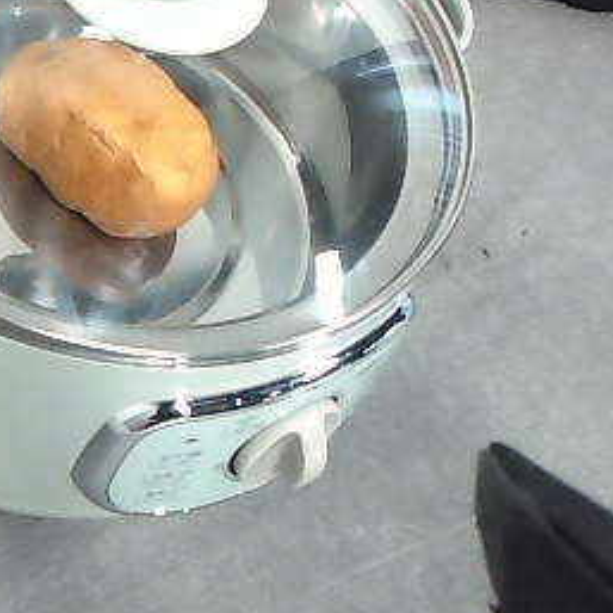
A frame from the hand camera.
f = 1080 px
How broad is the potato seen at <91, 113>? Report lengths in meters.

Roughly 0.060 m.

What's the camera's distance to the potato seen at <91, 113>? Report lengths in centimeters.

Roughly 38.5 cm.

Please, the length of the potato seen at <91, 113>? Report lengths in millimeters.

Roughly 91 mm.

